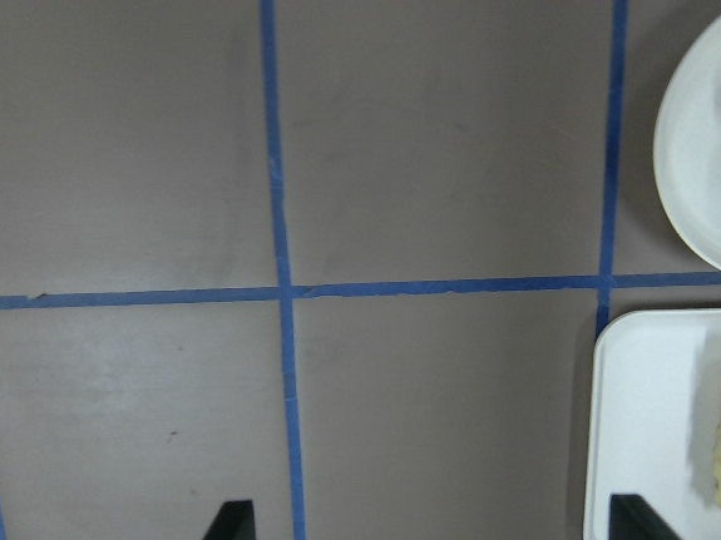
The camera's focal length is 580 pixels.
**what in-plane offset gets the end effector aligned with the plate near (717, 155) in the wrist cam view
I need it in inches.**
right 8.8 inches / up 5.2 inches

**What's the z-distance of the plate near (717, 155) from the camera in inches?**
16.2 inches

